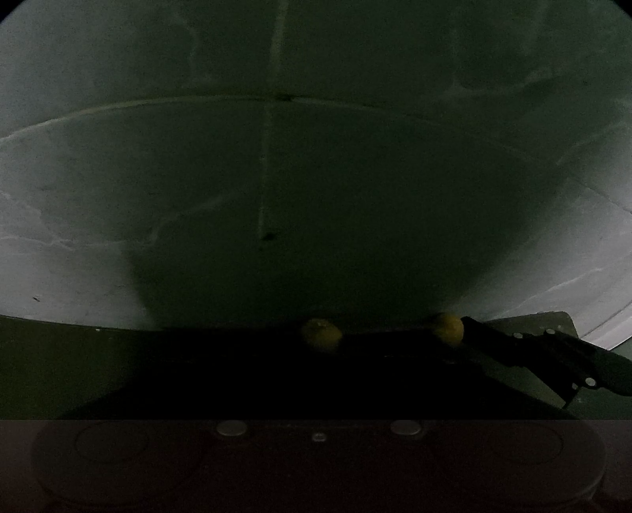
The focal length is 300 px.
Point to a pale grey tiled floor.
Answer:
(277, 178)

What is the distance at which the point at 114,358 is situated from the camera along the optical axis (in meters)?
0.151

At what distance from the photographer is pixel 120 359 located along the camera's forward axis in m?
0.152
